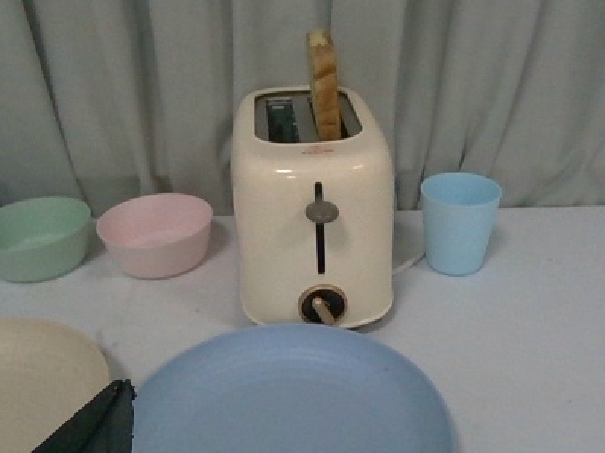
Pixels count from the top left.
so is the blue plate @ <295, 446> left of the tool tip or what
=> yes
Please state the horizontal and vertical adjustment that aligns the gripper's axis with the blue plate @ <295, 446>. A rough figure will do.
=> You'd move 2 centimetres to the left and 26 centimetres down.
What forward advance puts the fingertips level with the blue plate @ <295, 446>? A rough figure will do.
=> Estimated 21 centimetres.
